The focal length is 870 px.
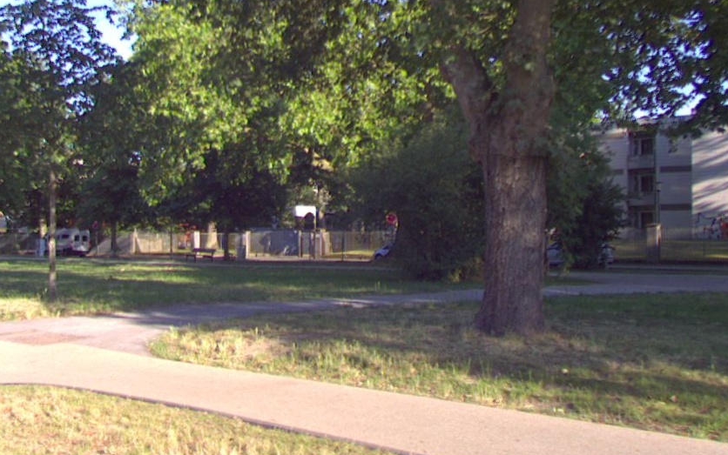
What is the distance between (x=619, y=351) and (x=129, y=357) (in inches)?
206

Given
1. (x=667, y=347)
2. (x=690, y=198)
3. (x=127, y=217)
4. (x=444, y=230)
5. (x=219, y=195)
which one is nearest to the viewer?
(x=667, y=347)

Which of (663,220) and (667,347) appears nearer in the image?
(667,347)

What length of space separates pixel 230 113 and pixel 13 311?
14.8 meters

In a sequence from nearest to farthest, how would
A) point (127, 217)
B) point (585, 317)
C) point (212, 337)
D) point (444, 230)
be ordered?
point (212, 337) < point (585, 317) < point (444, 230) < point (127, 217)

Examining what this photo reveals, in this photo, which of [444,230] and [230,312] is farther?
[444,230]

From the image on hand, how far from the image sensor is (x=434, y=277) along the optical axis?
906 inches

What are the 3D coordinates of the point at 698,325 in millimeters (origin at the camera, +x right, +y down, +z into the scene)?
(3957, 1146, 11158)

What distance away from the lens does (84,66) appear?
50.0 feet

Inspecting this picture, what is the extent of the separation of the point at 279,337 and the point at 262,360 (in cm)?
108

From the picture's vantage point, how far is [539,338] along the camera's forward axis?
9064mm

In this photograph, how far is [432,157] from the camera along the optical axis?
2169 cm

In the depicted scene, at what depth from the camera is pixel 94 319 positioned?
13811 mm

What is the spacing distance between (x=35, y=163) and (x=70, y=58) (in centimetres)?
212

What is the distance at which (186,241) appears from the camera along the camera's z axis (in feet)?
231

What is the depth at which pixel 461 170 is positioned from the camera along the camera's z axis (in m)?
21.8

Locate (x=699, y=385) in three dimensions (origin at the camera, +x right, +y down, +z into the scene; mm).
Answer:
(2559, 1197, 7203)

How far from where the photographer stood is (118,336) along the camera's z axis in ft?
38.3

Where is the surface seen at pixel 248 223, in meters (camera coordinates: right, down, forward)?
(-6.14, -0.24, 45.40)

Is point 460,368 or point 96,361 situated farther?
point 96,361

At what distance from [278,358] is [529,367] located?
2.65m

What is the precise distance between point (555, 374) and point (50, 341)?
6.74 metres

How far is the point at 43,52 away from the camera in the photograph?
1539cm
